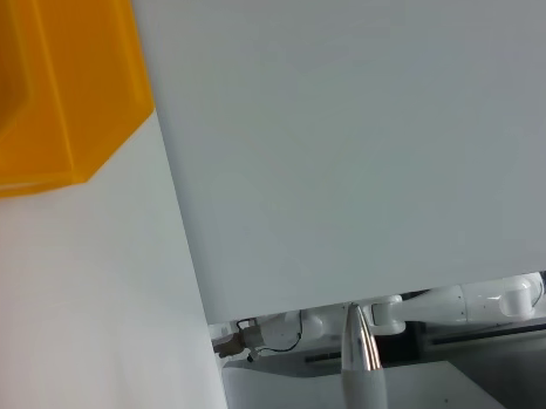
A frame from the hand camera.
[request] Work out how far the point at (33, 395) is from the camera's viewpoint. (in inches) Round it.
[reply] 18 in.
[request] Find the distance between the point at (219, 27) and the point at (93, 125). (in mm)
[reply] 340 mm.
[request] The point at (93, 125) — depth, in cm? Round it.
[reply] 45 cm.
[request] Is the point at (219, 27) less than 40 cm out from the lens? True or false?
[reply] False.
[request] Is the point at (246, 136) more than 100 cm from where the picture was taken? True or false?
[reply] False.
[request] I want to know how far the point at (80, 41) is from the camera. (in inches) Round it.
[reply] 17 in.
